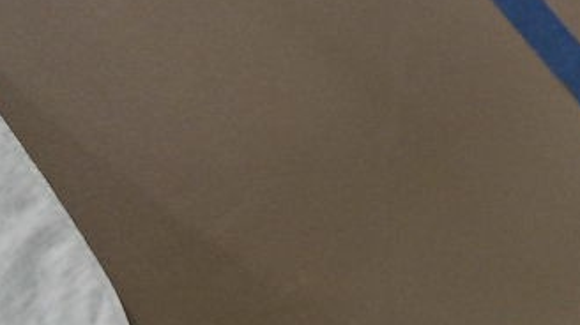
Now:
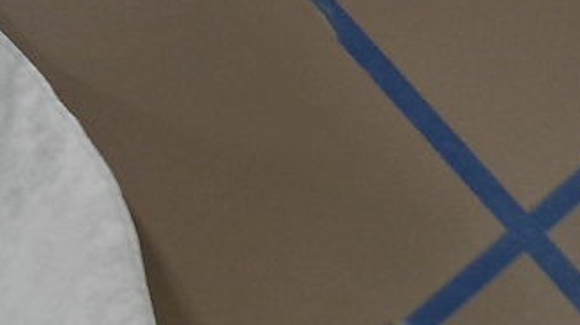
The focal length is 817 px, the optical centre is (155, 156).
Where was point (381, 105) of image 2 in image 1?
[504, 41]
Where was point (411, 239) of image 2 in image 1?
[543, 248]
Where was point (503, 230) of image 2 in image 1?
out of view
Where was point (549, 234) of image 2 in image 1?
out of view
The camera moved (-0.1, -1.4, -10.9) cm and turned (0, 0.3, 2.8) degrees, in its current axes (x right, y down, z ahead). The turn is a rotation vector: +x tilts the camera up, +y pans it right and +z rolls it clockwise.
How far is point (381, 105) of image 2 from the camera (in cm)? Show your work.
In image 1: (504, 41)
Lens distortion: small
Without the rotation = (504, 41) rotated by (0, -0.3, -2.8) degrees = (493, 24)
Disparity in x = 493 − 381 = 112 px
Pixels from centre = 493 − 155 = 338 px
Depth = (focal length × move right − pixels from centre × move ahead) / disparity = (817 × (-0.1) − 338 × (-10.9)) / 112 = (-81.7 − (-3684.2)) / 112 = 3602.5 / 112 = 32.2 cm
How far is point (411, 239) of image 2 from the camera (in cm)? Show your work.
In image 1: (543, 248)
Lens distortion: small
Without the rotation = (543, 248) rotated by (0, -0.3, -2.8) degrees = (542, 229)
Disparity in x = 542 − 411 = 131 px
Pixels from centre = 542 − 155 = 387 px
Depth = (focal length × move right − pixels from centre × move ahead) / disparity = (817 × (-0.1) − 387 × (-10.9)) / 131 = (-81.7 − (-4218.3)) / 131 = 4136.6 / 131 = 31.6 cm
